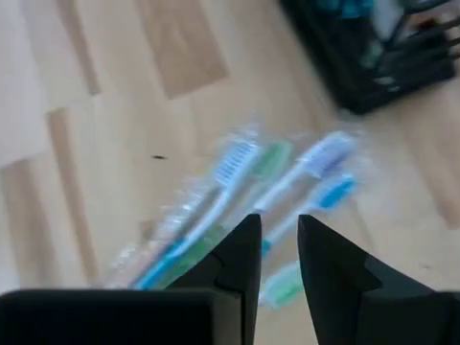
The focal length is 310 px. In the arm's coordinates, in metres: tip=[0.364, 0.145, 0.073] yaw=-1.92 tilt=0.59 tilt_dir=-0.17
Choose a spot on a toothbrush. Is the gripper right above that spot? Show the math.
Toothbrush: at (333, 190)
Going straight down, the gripper lands at: (283, 233)
Gap right in the picture ~ 0.031 m
Gap up in the picture ~ 0.025 m
Picture right, in the arm's axes = (cos(yaw), sin(yaw)) = (cos(-1.92), sin(-1.92)) = (-0.342, -0.940)
Picture up, in the arm's axes = (-sin(yaw), cos(yaw)) = (0.940, -0.342)
Move = gap right * picture right + gap up * picture up = 0.031 * (-0.342, -0.940) + 0.025 * (0.940, -0.342) = (0.013, -0.038) m
Target = tip + move = (0.364, 0.145) + (0.013, -0.038) = (0.377, 0.107) m
Length of the move = sqrt(0.013**2 + (-0.038)**2) = 0.040 m
Lined up (within 0.02 m)? 0.040 >= 0.02, so no
